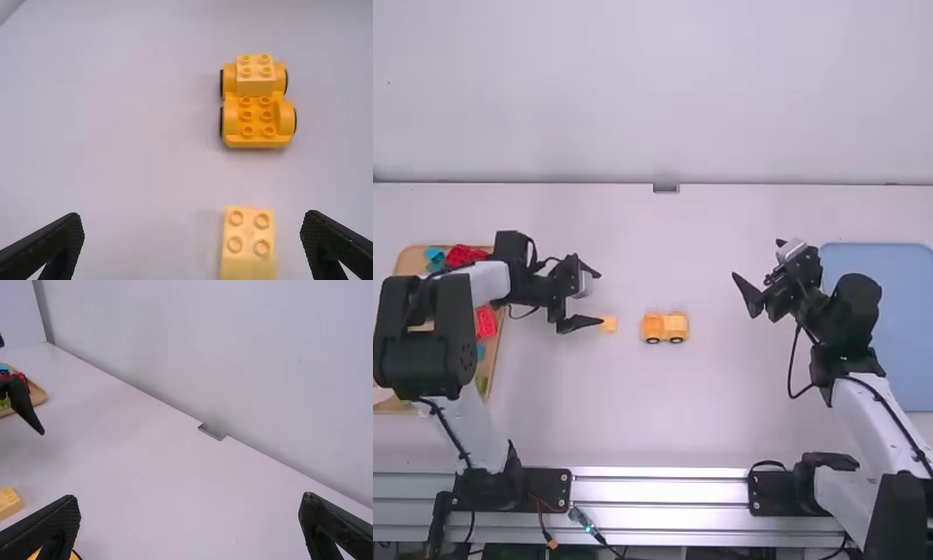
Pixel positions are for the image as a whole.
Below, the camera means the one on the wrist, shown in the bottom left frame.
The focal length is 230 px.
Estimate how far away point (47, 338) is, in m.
0.886
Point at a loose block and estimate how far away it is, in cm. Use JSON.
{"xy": [9, 501], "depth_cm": 31.2}
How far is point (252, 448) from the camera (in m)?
0.518
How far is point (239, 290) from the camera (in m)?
0.398
